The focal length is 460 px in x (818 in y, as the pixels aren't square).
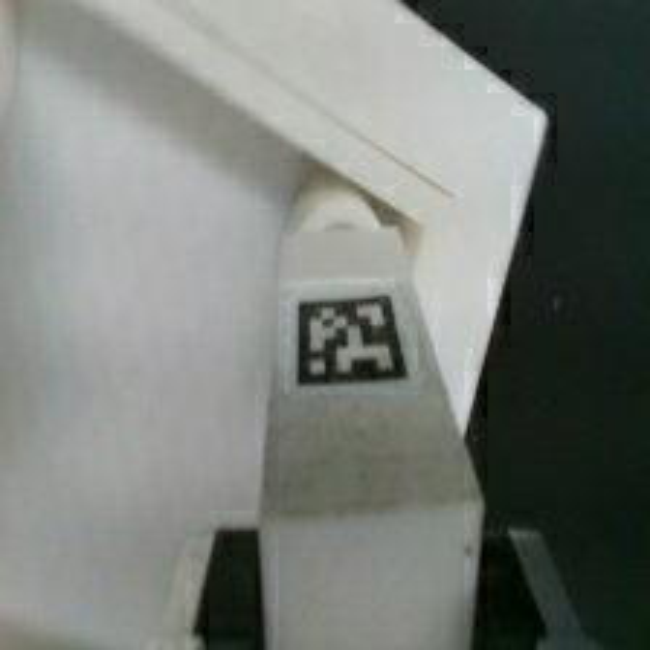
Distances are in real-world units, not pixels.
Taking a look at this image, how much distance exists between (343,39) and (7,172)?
4.22 inches

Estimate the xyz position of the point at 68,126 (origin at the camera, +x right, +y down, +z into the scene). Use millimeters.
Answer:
(-80, -33, 141)

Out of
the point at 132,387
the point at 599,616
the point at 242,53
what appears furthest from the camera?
the point at 599,616

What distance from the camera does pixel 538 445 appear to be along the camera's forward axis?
0.599ft

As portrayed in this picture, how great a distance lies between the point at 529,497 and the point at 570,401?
0.03m

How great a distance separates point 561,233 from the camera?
167mm

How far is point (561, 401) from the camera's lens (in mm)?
180

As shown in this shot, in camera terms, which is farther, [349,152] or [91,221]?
[91,221]

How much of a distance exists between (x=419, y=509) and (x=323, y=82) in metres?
0.08

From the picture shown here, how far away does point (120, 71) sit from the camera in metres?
0.14

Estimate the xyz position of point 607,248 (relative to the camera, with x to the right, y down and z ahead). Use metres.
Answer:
(0.103, -0.015, 0.170)

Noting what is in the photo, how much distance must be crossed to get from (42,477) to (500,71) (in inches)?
6.95

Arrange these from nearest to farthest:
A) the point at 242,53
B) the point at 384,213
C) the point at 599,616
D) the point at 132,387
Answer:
the point at 242,53 < the point at 384,213 < the point at 132,387 < the point at 599,616

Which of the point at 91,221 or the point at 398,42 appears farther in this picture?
the point at 91,221

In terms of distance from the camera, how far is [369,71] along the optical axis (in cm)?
12.0

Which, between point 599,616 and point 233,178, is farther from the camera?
point 599,616

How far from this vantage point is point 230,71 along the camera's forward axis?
4.58 inches

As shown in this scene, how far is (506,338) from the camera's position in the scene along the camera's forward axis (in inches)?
6.78

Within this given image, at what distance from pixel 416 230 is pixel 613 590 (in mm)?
146

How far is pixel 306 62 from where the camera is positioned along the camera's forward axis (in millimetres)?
118

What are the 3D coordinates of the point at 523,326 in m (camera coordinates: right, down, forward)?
(0.073, 0.001, 0.172)

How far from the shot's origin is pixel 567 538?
0.632 feet

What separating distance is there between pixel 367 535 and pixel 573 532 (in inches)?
6.50
